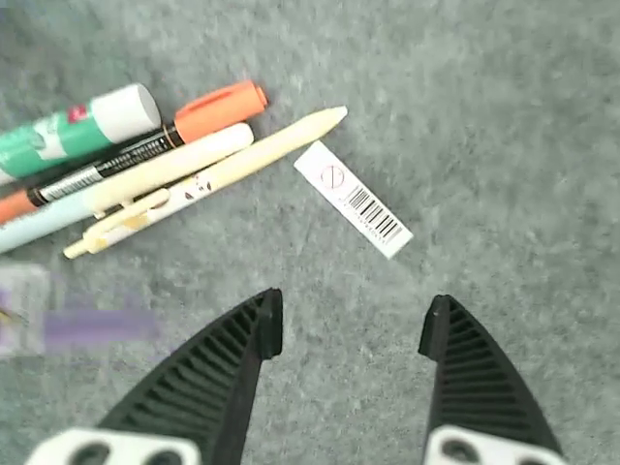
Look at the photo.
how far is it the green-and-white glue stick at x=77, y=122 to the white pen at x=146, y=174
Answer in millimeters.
33 millimeters

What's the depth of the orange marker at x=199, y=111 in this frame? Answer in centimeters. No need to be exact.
19 centimeters

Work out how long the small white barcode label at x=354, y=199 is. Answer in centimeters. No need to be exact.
6 centimeters

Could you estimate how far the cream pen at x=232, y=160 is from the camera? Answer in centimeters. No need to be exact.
19 centimeters

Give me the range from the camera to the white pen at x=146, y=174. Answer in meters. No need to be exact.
0.19 meters

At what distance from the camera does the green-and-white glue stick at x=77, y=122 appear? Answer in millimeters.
181 millimeters

